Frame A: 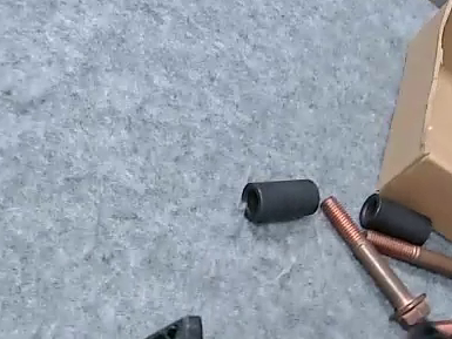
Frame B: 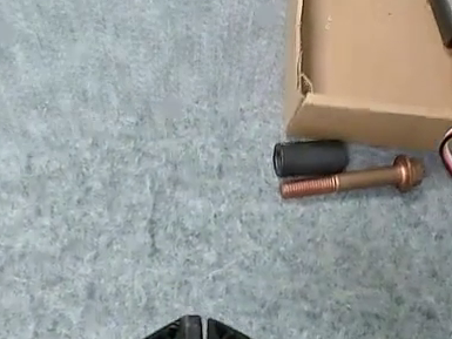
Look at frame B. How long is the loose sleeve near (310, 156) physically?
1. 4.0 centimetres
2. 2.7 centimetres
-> 1. 4.0 centimetres
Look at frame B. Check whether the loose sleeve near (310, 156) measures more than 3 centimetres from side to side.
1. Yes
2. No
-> 2. No
